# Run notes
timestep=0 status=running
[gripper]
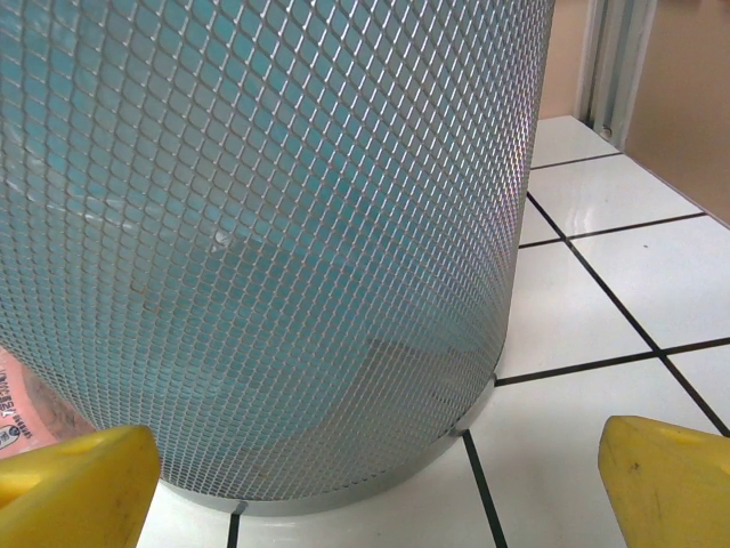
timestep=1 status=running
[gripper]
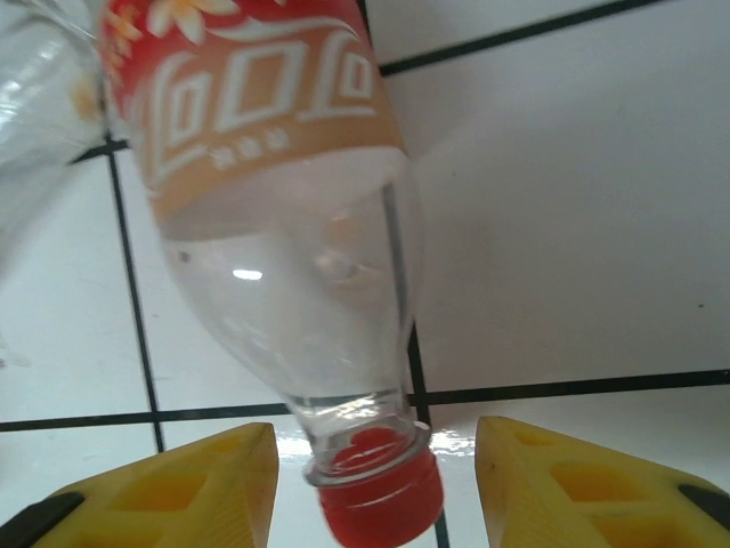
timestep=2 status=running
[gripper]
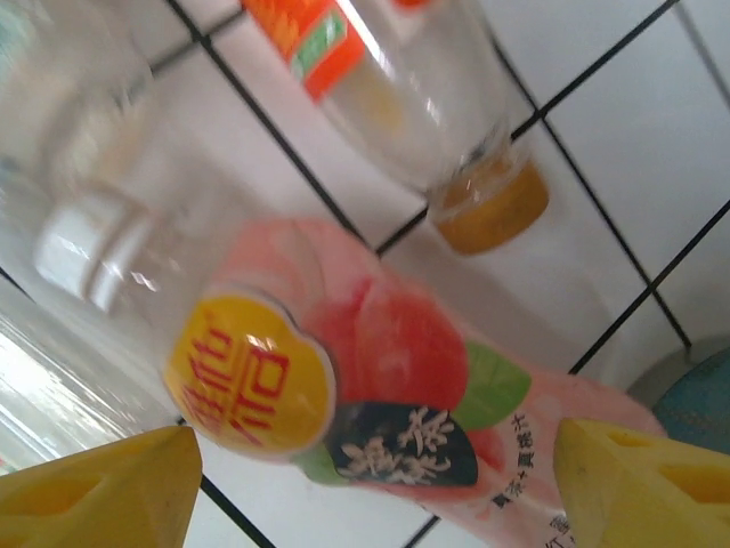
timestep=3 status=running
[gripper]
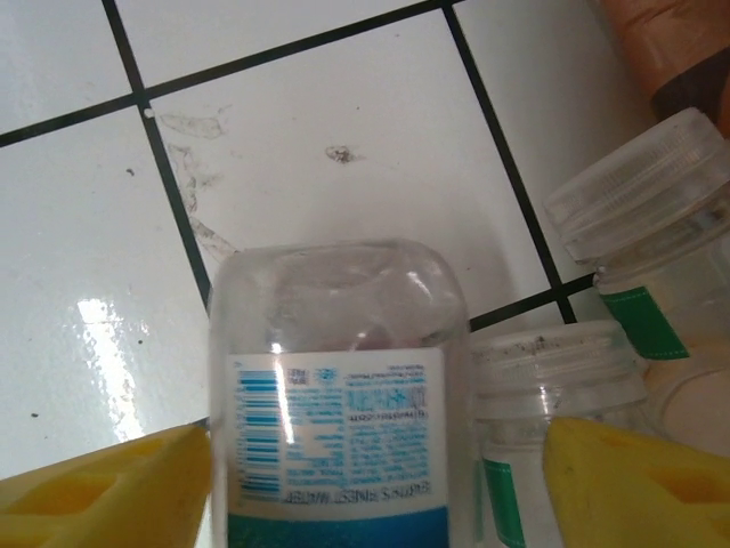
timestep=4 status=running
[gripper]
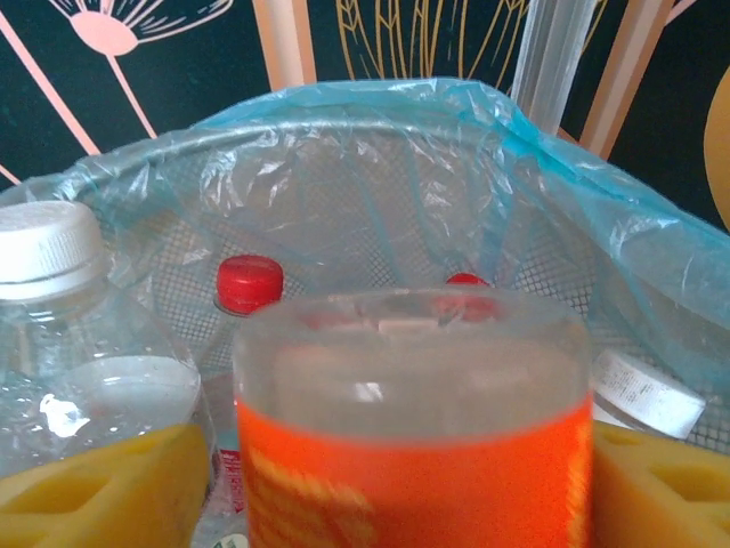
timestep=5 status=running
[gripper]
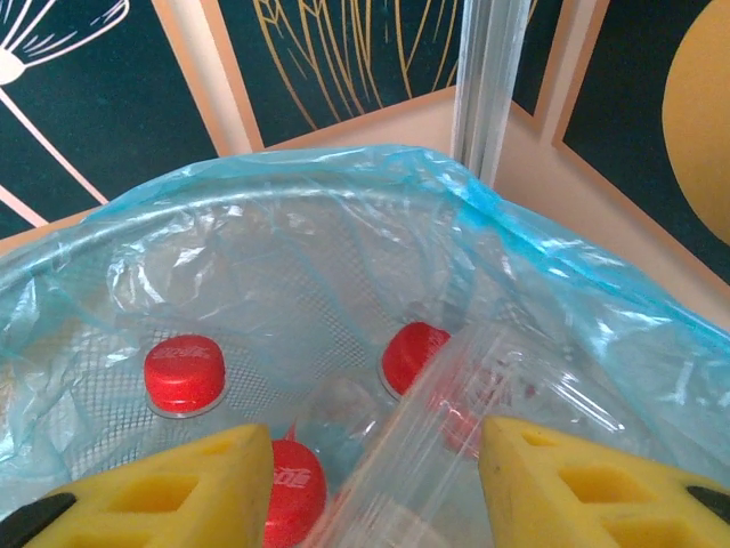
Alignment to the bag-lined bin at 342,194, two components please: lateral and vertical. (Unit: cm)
1.0 cm left / 2.9 cm up.

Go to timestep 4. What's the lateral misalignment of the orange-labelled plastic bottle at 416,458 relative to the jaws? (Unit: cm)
0.5 cm right.

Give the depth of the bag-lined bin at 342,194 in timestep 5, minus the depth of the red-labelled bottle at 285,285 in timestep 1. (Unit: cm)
6.5 cm.

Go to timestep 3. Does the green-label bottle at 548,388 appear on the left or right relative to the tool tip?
Right.

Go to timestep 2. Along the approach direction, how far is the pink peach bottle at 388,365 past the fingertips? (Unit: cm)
2.0 cm.

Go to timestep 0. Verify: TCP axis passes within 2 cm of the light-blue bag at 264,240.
No.

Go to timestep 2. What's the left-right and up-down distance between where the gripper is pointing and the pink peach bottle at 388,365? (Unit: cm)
0.4 cm right / 0.5 cm up.

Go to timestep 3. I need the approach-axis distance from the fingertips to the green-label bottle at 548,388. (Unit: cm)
1.3 cm.

